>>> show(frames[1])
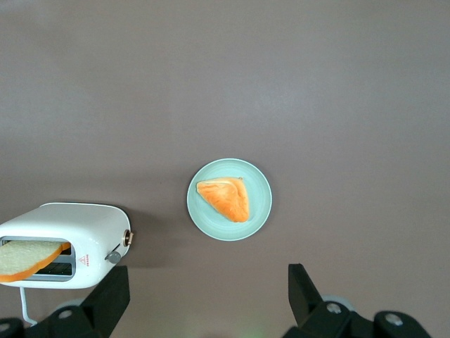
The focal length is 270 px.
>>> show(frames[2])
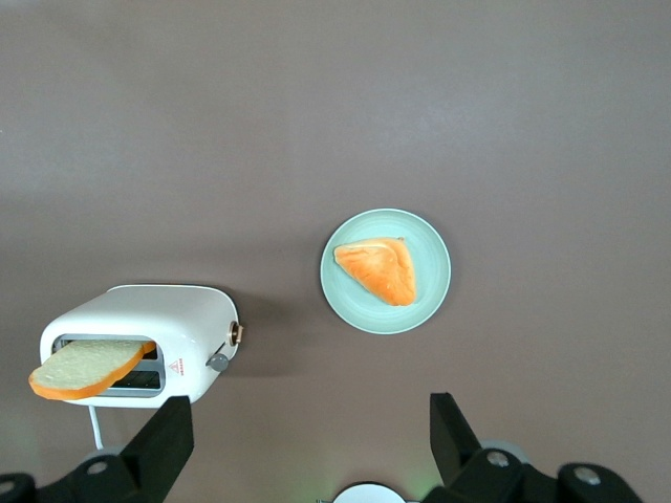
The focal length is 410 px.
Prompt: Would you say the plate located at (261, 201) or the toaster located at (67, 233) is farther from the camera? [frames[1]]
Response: The plate

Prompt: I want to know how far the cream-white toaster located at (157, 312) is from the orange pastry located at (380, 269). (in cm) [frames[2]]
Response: ~31.4 cm

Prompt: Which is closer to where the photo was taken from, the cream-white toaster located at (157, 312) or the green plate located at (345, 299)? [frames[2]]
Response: The cream-white toaster

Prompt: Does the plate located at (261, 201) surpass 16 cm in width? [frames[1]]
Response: Yes

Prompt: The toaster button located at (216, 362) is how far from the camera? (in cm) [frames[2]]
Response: ~53.3 cm

